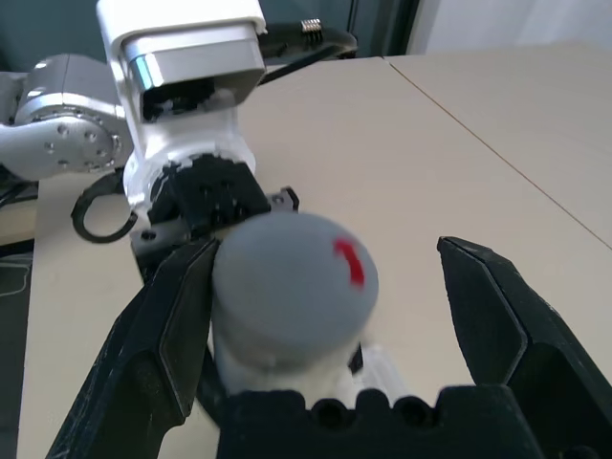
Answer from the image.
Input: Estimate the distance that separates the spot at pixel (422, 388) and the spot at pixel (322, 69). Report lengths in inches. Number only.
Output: 24
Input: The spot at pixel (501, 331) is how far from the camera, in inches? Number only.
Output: 3
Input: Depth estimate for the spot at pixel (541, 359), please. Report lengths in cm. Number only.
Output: 8
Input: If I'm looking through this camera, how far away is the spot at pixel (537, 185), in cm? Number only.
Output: 51
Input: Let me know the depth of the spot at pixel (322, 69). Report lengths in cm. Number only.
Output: 73
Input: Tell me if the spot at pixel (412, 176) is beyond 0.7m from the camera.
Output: No
